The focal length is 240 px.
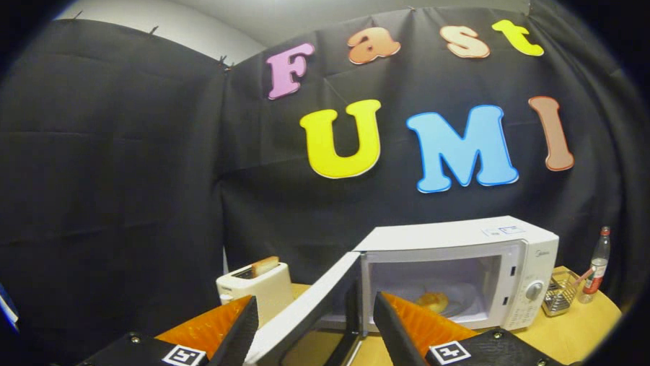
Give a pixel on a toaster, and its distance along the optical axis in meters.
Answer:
(255, 286), 0.473 meters

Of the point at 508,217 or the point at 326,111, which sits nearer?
the point at 508,217

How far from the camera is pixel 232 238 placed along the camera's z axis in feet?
3.147

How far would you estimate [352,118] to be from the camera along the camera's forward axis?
839 millimetres

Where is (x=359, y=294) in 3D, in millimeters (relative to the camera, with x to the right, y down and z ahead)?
(63, 224, 369)

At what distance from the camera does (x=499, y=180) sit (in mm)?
611

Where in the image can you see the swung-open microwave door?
[302, 339]

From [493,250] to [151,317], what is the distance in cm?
101.6

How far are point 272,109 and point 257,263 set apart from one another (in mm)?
753

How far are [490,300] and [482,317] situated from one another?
0.043 metres

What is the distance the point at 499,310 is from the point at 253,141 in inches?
41.50

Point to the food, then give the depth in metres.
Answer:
(434, 301), 0.407 metres

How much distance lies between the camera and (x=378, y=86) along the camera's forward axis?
0.813 metres

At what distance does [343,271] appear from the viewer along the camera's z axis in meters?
0.325

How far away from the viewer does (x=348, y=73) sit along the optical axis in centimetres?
87.1

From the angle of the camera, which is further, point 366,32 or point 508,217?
point 366,32

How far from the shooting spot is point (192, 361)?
5.2cm

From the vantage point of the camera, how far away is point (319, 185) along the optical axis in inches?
33.78

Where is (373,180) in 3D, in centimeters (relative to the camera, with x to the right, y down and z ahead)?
(16.4, -1.3, 79.2)

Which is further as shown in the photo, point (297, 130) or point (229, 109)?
point (229, 109)
